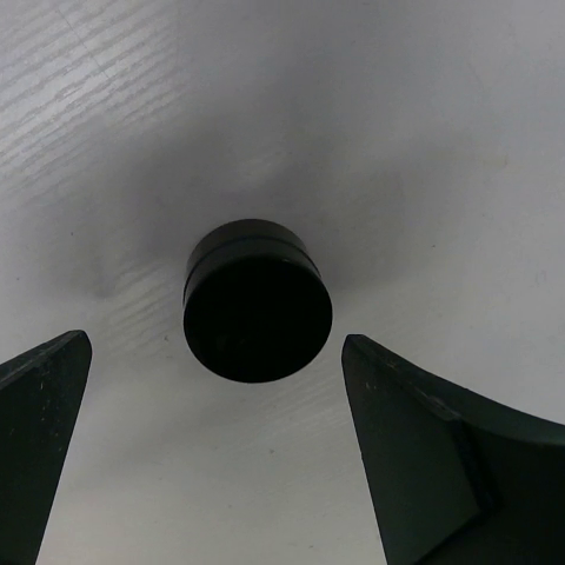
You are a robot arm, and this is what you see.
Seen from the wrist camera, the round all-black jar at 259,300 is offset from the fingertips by 1.3 centimetres right.
